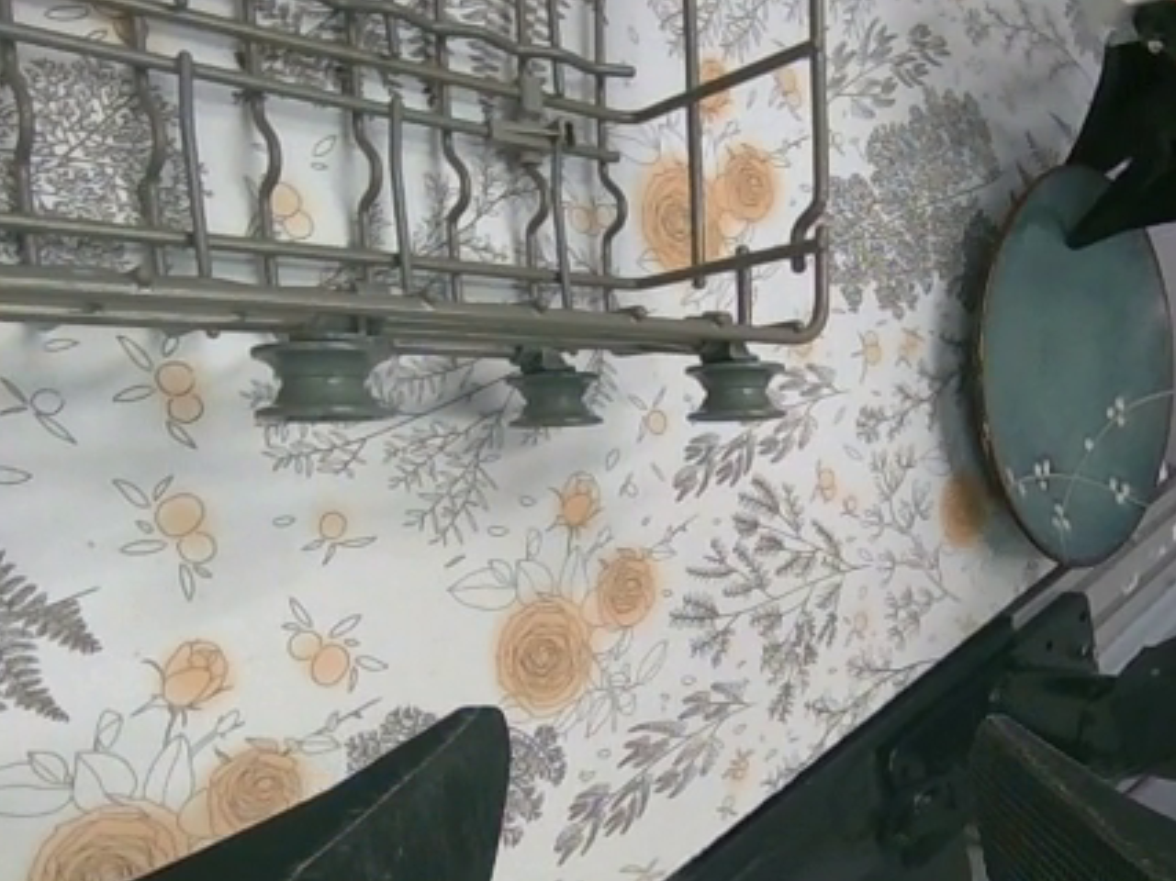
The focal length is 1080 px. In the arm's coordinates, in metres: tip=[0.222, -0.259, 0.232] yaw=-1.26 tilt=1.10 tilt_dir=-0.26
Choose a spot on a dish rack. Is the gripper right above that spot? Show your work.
Dish rack: pixel (240, 48)
Where the gripper would land: (178, 651)
Error right in the picture ≈ 0.014 m
Error up in the picture ≈ 0.166 m
Picture right, in the arm's axes = (cos(yaw), sin(yaw)) = (cos(-1.26), sin(-1.26)) = (0.306, -0.952)
Picture up, in the arm's axes = (-sin(yaw), cos(yaw)) = (0.952, 0.306)
Move = error right · picture right + error up · picture up = 0.014 · (0.306, -0.952) + 0.166 · (0.952, 0.306) = (0.162, 0.037) m
New position = tip + move = (0.222, -0.259) + (0.162, 0.037) = (0.384, -0.222) m
Distance to move = √(0.162² + 0.037²) = 0.166 m
Lined up (within 0.02 m)? 0.166 ≥ 0.02, so no
